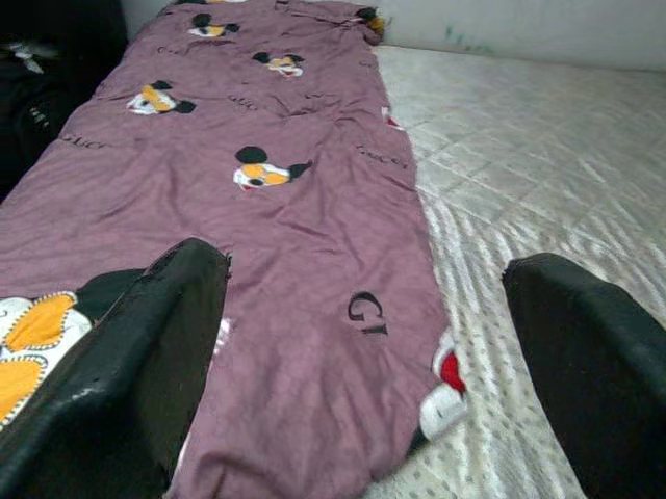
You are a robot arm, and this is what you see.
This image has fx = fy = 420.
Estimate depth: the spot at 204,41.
107.1 cm.
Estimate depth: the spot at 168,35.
107.3 cm.
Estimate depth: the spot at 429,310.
50.8 cm.
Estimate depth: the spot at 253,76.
96.9 cm.
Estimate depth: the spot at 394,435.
39.0 cm.
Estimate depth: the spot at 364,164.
75.1 cm.
